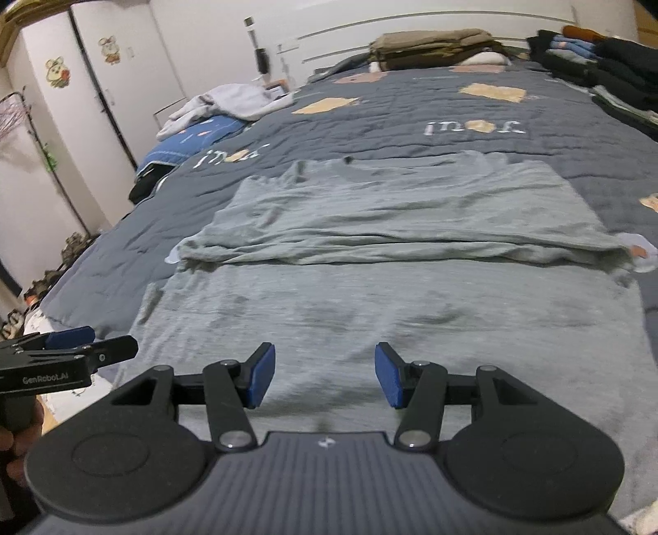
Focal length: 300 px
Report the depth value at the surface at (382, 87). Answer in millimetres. The depth is 954 millimetres.
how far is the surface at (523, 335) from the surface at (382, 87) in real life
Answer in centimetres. Roughly 107.2 centimetres.
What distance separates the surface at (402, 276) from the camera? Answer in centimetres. Looks like 25.4 centimetres.
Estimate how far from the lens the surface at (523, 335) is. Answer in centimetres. It's 17.8 centimetres away.
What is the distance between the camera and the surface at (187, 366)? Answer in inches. Close to 10.1 inches.
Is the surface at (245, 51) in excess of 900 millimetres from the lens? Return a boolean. true
